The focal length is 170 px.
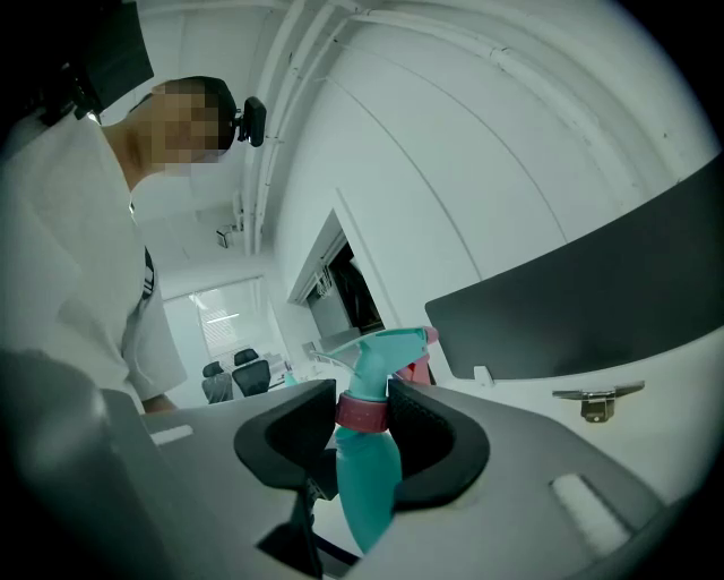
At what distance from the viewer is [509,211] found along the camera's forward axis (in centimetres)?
39.3

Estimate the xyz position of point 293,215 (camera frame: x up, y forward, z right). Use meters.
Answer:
(0.821, 1.694, -0.740)

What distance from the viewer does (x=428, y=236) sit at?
0.633 m

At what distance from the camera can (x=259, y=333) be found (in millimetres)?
2693

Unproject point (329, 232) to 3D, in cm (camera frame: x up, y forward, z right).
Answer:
(47.1, 131.9, -25.7)

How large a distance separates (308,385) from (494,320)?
0.370 metres

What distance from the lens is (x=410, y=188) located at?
24.95 inches

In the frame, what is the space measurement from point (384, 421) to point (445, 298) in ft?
1.151

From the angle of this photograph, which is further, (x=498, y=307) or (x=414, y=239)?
(x=414, y=239)

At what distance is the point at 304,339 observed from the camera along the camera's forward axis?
2.670 m

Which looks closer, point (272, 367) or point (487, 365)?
point (487, 365)

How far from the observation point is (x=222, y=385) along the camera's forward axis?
1.727 m

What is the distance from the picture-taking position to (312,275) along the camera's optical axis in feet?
6.540

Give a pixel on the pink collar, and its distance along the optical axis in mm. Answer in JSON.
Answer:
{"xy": [365, 414], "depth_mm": 92}

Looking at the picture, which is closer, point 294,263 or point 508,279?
point 508,279

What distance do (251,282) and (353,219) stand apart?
2659mm

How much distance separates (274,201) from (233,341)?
93.98 inches

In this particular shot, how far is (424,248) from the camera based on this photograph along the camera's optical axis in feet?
2.166
